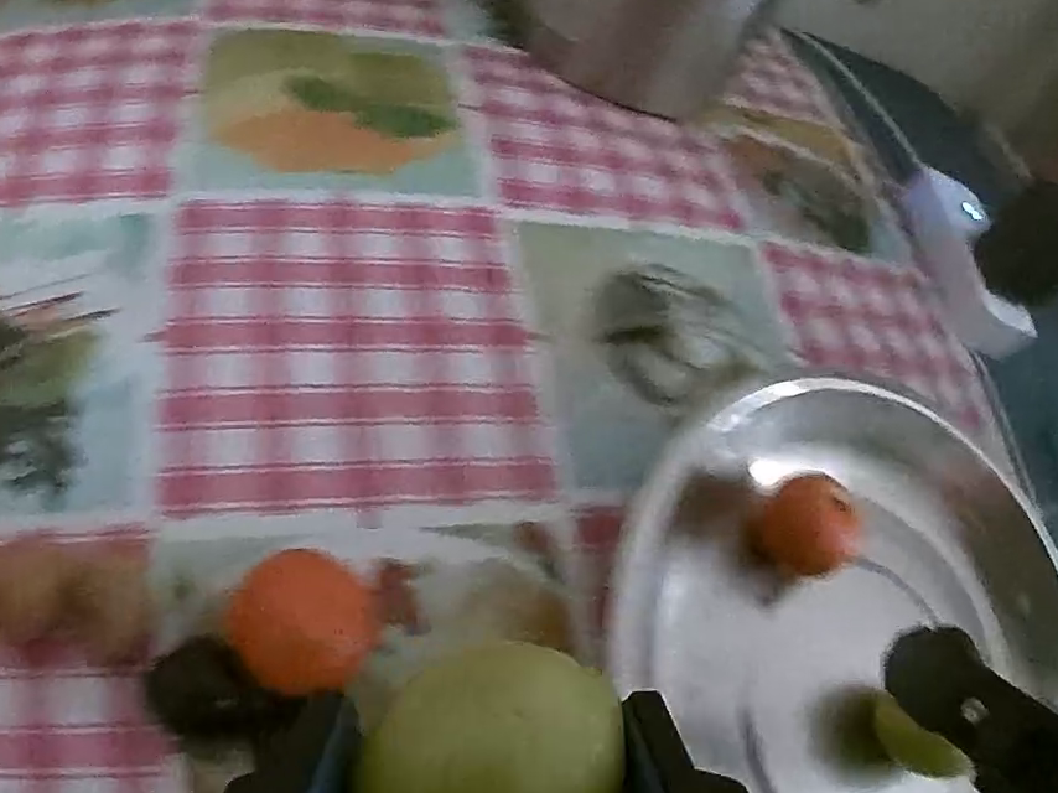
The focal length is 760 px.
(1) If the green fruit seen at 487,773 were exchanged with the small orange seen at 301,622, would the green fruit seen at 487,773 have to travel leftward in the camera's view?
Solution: yes
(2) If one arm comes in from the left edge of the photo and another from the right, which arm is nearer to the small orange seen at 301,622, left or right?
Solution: left
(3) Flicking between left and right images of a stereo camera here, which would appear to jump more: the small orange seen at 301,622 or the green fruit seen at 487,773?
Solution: the green fruit
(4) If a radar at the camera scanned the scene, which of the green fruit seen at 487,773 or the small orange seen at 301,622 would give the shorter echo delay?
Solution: the green fruit
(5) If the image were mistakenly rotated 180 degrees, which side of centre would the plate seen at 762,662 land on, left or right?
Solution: left
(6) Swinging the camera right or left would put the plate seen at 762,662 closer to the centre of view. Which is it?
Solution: right
